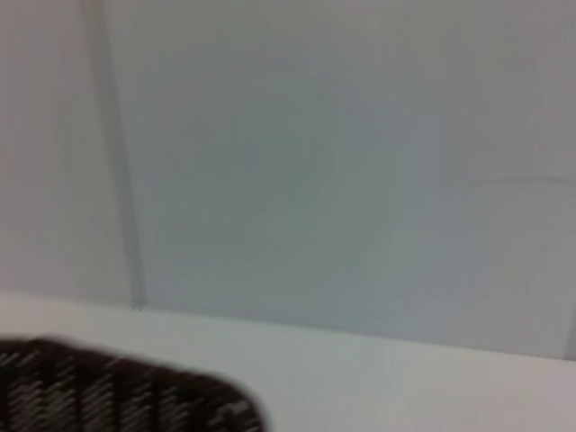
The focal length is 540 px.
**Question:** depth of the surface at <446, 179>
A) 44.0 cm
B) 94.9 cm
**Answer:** A

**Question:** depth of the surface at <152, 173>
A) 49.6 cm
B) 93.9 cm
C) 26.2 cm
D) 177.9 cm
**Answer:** A

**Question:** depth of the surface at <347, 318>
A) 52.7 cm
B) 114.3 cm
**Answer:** A

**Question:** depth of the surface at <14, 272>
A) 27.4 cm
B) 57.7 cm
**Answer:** B

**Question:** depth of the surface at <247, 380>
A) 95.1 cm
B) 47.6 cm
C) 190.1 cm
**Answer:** B

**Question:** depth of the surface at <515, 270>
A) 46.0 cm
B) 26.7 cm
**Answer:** A

